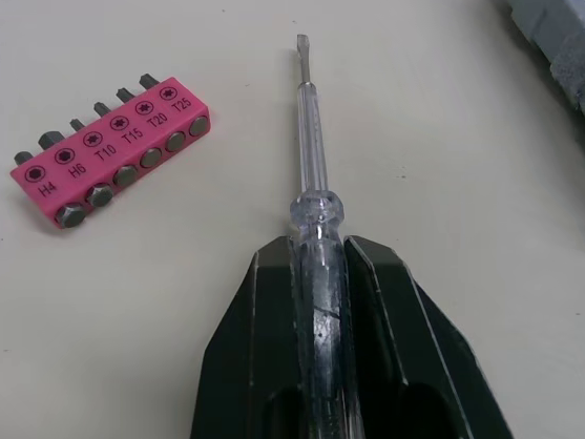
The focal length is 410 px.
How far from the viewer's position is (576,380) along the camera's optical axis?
0.091 meters

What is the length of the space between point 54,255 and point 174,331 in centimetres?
4.2

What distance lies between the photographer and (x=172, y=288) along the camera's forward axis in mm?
109

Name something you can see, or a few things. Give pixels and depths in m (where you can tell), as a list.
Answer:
- clear-handled screwdriver (316, 214)
- pink bit holder (111, 149): 0.120 m

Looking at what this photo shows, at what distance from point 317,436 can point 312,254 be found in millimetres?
37

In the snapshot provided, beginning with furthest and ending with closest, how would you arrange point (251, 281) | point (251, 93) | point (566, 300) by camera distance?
point (251, 93) > point (566, 300) > point (251, 281)

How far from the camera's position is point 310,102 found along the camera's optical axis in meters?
0.131

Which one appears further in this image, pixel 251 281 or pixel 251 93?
pixel 251 93

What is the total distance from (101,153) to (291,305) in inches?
3.22

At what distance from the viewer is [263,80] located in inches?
5.88

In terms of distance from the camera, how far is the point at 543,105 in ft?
0.447

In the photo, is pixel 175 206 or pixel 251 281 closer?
pixel 251 281

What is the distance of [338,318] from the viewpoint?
0.263 ft

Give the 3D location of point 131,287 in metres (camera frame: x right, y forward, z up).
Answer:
(-0.042, 0.109, -0.018)

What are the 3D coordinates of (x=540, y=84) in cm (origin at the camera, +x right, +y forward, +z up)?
(8.7, 14.1, 4.7)

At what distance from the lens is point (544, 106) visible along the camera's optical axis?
0.446 feet

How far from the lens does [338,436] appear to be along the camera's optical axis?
0.070 meters

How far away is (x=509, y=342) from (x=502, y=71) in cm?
9.9
